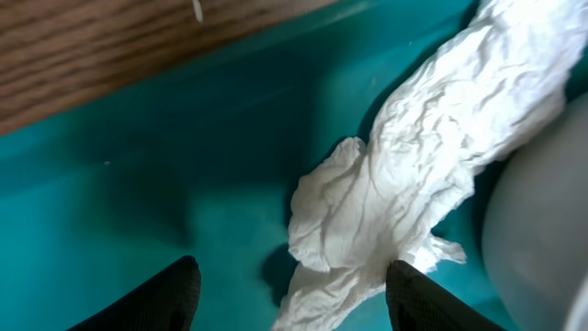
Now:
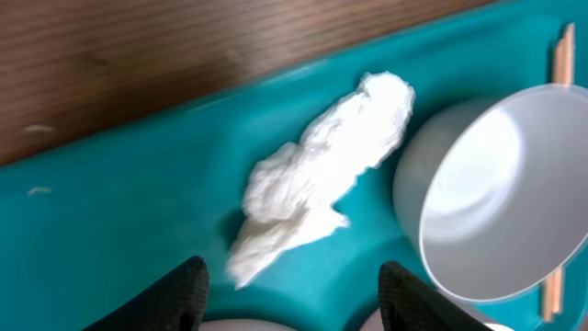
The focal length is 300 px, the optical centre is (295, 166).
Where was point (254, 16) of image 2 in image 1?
out of view
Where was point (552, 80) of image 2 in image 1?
out of view
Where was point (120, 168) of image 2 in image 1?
[22, 195]
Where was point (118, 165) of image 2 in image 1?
[16, 191]
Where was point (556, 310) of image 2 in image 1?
out of view
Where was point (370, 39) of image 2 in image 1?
out of view
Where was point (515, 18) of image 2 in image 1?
out of view
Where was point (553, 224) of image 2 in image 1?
out of view
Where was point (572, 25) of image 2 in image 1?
out of view
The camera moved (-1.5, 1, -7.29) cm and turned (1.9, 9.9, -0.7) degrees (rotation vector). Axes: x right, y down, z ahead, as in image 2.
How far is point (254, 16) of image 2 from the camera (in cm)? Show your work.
Same point in image 1: out of view, so can't triangulate
Depth by eye ≈ 14.8 cm
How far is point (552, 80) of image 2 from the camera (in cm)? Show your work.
Same point in image 1: out of view, so can't triangulate
Depth by eye ≈ 19.6 cm
